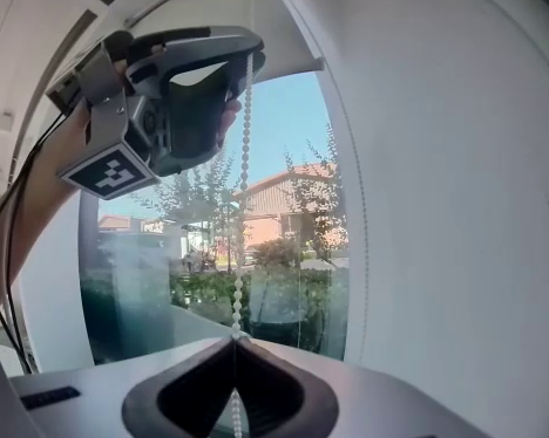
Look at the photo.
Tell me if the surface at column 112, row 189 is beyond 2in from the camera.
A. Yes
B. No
A

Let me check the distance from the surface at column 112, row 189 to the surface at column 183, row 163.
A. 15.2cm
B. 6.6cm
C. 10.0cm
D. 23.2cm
B

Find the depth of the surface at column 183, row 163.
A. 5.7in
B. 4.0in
A

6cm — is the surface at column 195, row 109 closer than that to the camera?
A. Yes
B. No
B

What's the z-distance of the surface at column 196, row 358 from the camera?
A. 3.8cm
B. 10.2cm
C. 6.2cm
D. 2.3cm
C

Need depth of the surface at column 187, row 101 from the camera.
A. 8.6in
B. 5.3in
B

